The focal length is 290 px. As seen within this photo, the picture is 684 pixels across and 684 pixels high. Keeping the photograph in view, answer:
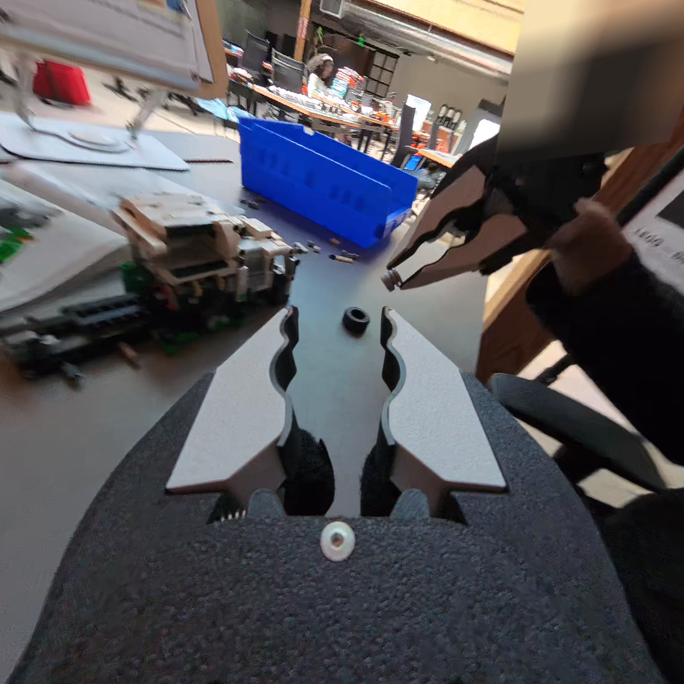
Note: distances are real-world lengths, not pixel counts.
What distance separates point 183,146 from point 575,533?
30.63 inches

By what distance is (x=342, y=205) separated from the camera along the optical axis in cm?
46.7

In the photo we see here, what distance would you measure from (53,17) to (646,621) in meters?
0.755

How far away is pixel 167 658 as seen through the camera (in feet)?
0.125

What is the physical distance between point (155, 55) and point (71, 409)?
481 millimetres

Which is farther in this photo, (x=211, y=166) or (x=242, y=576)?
(x=211, y=166)

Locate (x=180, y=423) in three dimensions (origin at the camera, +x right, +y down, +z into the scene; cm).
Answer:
(-4.3, 2.2, 7.6)

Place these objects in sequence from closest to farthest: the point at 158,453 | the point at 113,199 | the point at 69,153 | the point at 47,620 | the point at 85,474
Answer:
the point at 47,620, the point at 158,453, the point at 85,474, the point at 113,199, the point at 69,153

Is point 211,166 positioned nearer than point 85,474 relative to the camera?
No

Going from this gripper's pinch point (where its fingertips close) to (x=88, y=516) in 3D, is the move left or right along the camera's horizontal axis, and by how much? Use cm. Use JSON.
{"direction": "left", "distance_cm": 5.3}

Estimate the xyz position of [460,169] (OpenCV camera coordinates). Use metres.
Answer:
(0.094, -0.137, 0.228)

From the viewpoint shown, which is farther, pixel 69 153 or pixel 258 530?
pixel 69 153

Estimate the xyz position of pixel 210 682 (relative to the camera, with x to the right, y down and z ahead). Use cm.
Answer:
(-1.7, 4.3, 3.7)

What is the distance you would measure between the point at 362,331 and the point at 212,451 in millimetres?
255

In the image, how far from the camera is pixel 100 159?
41.5 cm

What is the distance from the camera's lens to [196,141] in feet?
2.102

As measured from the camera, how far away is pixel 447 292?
0.465m

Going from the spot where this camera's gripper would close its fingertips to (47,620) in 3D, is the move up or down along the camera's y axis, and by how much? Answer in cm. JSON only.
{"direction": "down", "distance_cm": 5.7}

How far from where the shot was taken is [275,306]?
0.303m

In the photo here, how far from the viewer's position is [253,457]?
67mm

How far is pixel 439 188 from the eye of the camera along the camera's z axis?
23.3 centimetres

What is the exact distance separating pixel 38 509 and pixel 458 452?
192mm

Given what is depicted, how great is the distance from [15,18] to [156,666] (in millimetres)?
523

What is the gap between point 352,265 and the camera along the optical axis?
43.1 cm

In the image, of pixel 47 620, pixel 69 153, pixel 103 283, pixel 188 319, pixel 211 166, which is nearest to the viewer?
pixel 47 620

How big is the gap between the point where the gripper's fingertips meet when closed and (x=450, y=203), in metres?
0.152

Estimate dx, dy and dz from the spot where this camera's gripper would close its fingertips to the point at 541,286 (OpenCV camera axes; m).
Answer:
(0.215, -0.045, 0.157)
